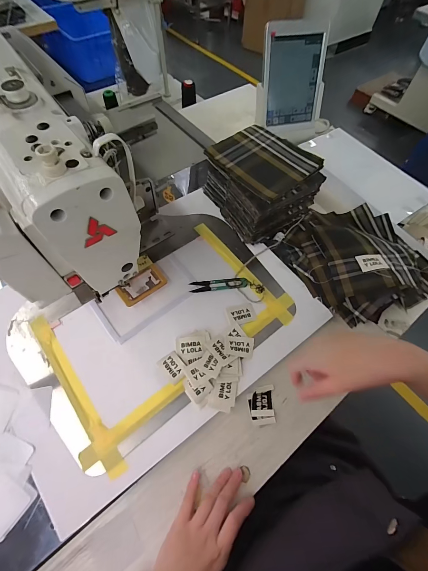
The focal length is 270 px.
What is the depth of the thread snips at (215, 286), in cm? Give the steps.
Edge pixels: (189, 290), (249, 284)
Physical size ≈ 10.9 cm
Size in the image = sqrt((249 - 189)^2 + (290 - 284)^2) = 60 px
Distance = focal length * physical size / size in the image = 270 * 10.9 / 60 = 49.0 cm
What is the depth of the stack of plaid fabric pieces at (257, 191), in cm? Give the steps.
Edge pixels: (231, 227), (321, 158)
Physical size ≈ 22.9 cm
Size in the image = sqrt((321 - 231)^2 + (227 - 158)^2) = 113 px
Distance = focal length * physical size / size in the image = 270 * 22.9 / 113 = 54.7 cm
